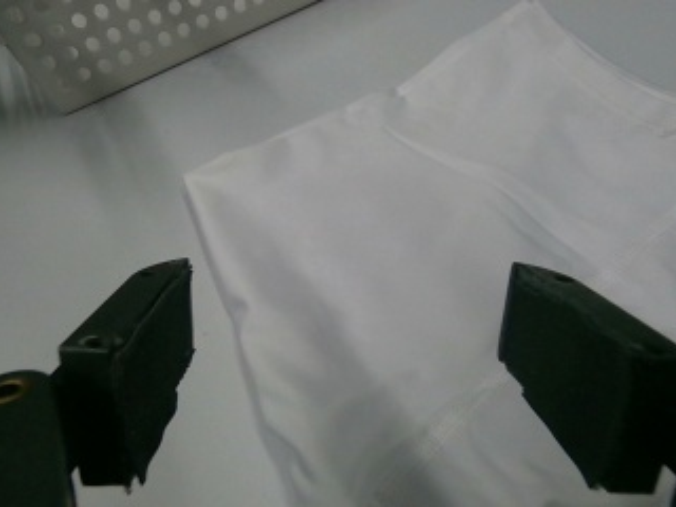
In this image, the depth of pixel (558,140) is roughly 22 centimeters.
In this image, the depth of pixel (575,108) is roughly 23 centimeters.
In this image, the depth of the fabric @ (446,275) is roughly 19 centimeters.
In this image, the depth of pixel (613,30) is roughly 29 centimeters.
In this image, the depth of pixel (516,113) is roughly 24 centimeters.
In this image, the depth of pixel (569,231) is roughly 19 centimeters.
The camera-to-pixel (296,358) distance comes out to 17 centimeters.
